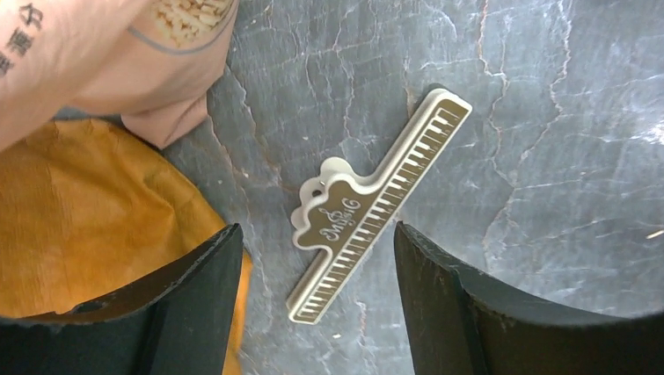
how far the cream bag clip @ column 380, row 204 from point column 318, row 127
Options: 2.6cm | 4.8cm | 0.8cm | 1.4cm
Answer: 4.8cm
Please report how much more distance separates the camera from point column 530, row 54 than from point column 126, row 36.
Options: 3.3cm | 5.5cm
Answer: 5.5cm
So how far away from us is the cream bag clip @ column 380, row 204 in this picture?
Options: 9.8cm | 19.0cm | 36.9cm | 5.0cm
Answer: 19.0cm
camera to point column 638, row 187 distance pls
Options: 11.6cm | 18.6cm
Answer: 18.6cm
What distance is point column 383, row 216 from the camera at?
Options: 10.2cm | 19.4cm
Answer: 19.4cm
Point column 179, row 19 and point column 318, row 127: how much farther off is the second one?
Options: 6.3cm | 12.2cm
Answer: 6.3cm
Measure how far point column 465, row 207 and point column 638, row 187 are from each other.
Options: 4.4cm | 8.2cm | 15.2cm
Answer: 8.2cm
